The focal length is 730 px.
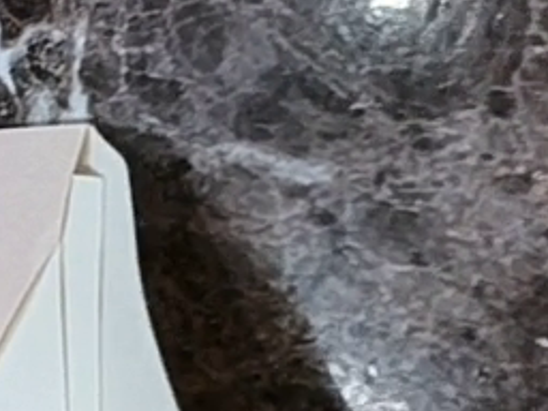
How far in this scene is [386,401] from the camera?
91mm

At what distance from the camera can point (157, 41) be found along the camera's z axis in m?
0.11

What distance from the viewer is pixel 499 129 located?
83mm

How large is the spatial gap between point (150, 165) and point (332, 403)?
4.5cm

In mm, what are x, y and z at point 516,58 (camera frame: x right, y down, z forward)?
(28, -17, 82)

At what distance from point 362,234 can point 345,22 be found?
2.7 cm

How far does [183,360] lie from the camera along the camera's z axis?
0.11 meters

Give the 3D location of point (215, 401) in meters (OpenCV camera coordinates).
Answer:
(-0.009, 0.029, 0.106)

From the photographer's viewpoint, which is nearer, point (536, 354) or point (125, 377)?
point (536, 354)

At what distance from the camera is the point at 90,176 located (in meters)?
0.12

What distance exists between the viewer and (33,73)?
0.13m

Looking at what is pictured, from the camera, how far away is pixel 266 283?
0.10 m

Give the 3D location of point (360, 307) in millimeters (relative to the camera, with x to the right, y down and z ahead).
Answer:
(11, 13, 93)

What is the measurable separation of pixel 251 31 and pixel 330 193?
0.03 meters

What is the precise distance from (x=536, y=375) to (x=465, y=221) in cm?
2.0

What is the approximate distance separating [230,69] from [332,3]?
0.02m

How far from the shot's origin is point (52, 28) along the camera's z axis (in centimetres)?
12.3

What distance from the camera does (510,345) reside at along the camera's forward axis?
0.08m

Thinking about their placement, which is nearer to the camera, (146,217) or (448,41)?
(448,41)

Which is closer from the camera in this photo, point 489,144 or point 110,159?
point 489,144
